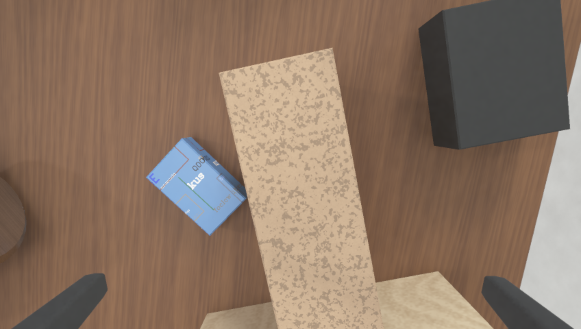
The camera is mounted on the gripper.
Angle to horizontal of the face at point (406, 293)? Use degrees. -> 90°.
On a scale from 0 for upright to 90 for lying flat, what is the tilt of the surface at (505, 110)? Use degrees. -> 90°.
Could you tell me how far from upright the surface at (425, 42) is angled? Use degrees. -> 0°.
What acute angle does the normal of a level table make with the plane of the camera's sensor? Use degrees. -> 82°.
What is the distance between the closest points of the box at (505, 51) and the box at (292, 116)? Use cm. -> 6.7 centimeters.
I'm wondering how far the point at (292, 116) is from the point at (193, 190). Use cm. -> 10.3 centimeters.
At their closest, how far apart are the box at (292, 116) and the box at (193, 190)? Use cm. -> 1.5 centimeters.
